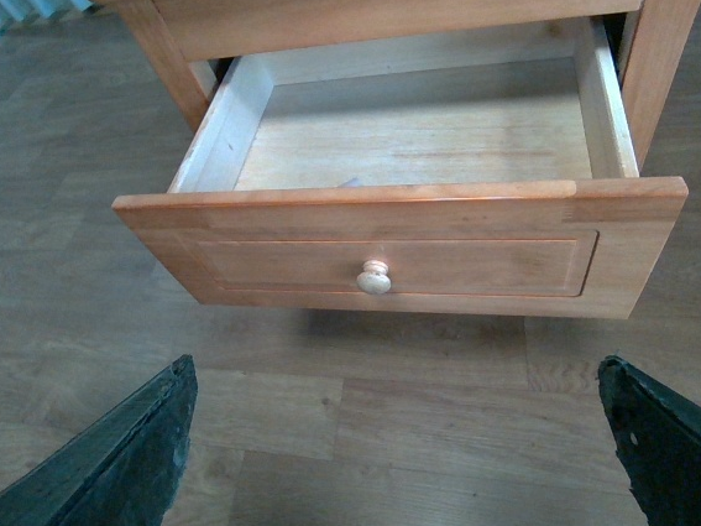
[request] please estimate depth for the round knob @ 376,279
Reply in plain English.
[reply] The round knob @ 376,279 has a depth from the camera of 34.6 cm.
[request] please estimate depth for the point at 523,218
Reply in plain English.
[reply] The point at 523,218 has a depth from the camera of 29.4 cm.
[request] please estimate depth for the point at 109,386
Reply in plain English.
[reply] The point at 109,386 has a depth from the camera of 76.5 cm.
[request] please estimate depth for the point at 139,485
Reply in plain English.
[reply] The point at 139,485 has a depth from the camera of 7.9 cm.
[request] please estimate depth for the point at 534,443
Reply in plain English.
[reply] The point at 534,443 has a depth from the camera of 58.1 cm.
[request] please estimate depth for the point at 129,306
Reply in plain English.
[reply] The point at 129,306 has a depth from the camera of 84.8 cm.
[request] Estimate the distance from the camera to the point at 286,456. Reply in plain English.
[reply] From where the picture was taken, the point at 286,456 is about 64.1 cm away.
